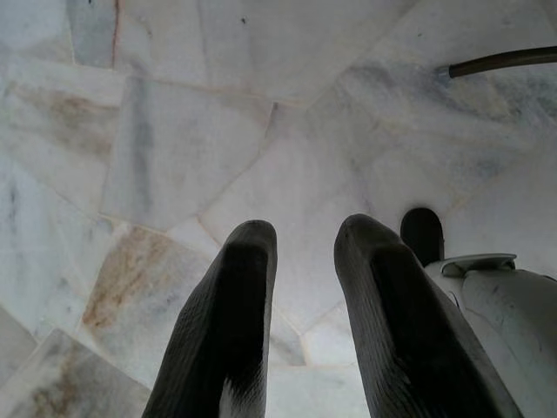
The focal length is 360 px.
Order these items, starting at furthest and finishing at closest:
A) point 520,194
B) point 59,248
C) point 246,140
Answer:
point 59,248 > point 246,140 > point 520,194

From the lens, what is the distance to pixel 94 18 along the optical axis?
2.720 ft

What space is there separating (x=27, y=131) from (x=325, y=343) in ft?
2.880

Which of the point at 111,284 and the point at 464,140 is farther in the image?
the point at 111,284

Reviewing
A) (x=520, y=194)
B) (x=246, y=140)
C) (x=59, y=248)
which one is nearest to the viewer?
(x=520, y=194)

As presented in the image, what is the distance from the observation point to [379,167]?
0.670 meters

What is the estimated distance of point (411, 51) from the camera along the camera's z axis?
65.5 centimetres

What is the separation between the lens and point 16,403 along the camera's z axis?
0.891 m

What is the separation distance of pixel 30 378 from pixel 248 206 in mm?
714

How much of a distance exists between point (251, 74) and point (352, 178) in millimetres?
300

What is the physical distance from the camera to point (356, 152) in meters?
0.680

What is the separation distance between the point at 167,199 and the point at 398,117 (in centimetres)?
50.7

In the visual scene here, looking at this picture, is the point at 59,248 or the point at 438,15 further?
the point at 59,248

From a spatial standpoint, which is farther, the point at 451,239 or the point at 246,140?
the point at 246,140

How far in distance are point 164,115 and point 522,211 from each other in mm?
732

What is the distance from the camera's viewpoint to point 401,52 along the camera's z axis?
0.659 metres

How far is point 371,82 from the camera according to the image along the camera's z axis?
673 mm

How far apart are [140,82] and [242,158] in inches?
11.97

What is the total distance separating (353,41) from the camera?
2.232ft

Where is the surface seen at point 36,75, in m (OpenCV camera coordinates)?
(-0.605, -0.336, 0.875)

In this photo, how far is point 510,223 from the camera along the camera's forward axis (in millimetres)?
618

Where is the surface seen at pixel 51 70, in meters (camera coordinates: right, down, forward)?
(-0.561, -0.342, 0.864)

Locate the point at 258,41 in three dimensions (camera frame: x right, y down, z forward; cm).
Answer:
(-4.4, -34.9, 72.7)
